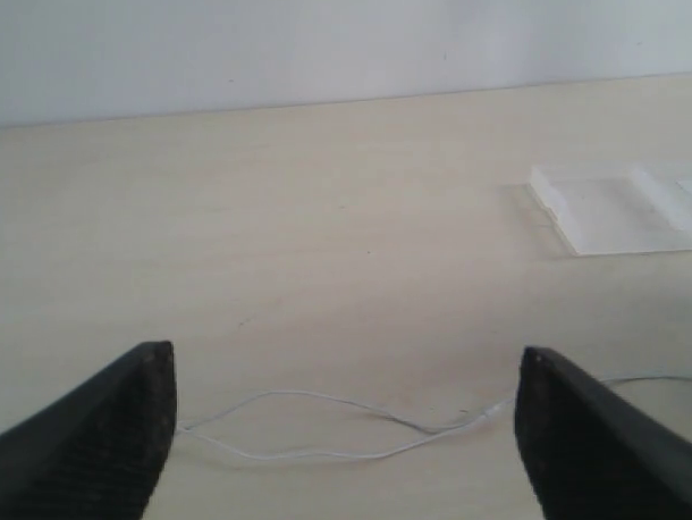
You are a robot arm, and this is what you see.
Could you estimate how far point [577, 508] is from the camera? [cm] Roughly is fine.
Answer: about 10 centimetres
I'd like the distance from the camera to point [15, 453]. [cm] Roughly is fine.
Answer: about 8 centimetres
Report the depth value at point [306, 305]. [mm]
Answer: about 386 millimetres
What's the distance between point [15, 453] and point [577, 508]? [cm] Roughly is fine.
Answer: about 9 centimetres
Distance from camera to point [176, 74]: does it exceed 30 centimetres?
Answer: yep
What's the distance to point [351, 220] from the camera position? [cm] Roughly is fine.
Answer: about 47 centimetres
